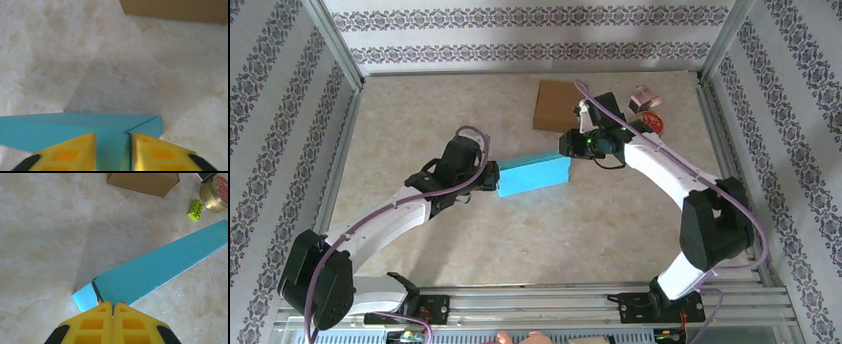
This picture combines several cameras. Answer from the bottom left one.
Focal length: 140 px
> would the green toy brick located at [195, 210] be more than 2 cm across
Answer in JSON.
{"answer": true}
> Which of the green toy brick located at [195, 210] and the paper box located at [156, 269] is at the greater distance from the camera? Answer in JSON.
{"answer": "green toy brick"}
